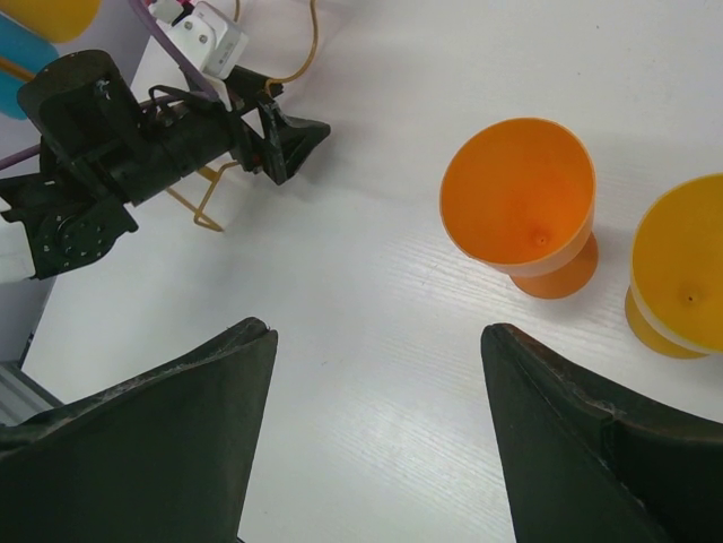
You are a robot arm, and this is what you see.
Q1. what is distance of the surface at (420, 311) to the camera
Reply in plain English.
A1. Along the camera's viewing axis, the surface at (420, 311) is 0.446 m out.

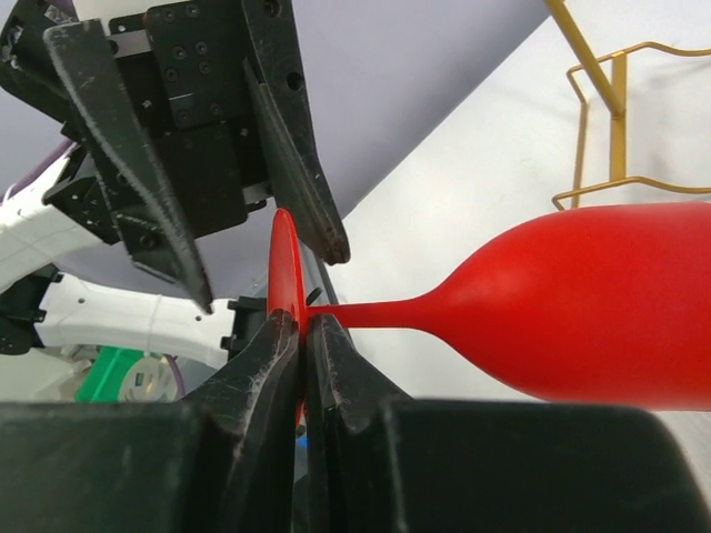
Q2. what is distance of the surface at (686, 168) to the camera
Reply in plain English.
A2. Along the camera's viewing axis, the surface at (686, 168) is 0.423 m out.

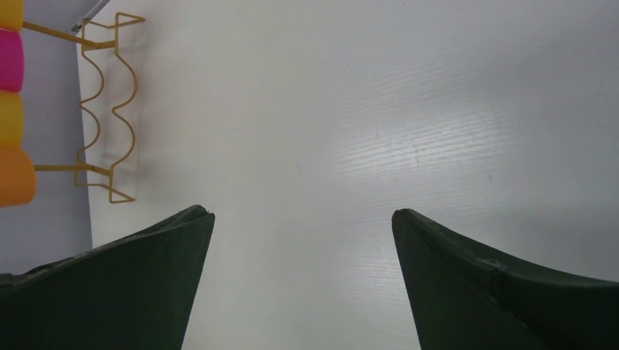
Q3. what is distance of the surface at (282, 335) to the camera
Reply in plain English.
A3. Along the camera's viewing axis, the surface at (282, 335) is 0.401 m out.

